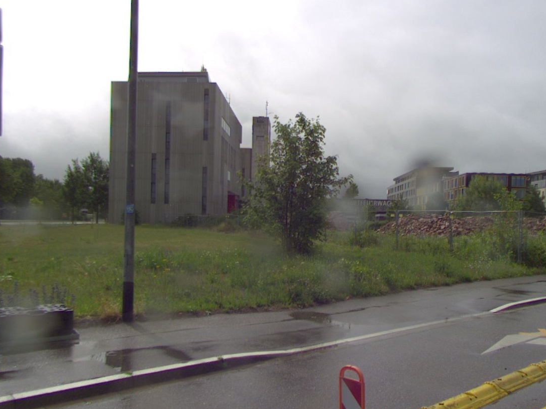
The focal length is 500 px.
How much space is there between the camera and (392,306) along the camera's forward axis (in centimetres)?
910

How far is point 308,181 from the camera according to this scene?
69.5ft

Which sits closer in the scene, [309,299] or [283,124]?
[309,299]

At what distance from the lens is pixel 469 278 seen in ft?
42.7

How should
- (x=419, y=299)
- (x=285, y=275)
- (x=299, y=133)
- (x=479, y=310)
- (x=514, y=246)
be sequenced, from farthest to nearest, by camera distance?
(x=299, y=133), (x=514, y=246), (x=285, y=275), (x=419, y=299), (x=479, y=310)

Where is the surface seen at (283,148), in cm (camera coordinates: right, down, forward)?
(40, -207, 1939)

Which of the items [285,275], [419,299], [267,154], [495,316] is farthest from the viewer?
[267,154]

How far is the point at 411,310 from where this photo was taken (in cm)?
869

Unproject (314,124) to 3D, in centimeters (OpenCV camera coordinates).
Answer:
(155, -287, 1873)

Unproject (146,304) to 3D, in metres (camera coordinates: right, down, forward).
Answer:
(-1.90, 1.46, 7.48)

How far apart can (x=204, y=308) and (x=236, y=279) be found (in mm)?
2669

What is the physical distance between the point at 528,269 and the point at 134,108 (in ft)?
43.6

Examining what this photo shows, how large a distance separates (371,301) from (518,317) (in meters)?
2.55

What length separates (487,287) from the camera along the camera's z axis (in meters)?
11.7

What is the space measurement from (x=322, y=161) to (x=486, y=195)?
60128mm

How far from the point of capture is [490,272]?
13788 mm

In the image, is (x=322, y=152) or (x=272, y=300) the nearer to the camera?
(x=272, y=300)

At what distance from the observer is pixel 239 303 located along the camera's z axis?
840 cm

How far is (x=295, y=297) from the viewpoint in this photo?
9176 mm

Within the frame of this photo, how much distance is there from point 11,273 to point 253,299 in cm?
637

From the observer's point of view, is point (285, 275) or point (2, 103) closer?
point (2, 103)

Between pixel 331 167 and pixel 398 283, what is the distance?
8.23 meters

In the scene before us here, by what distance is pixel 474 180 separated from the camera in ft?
240
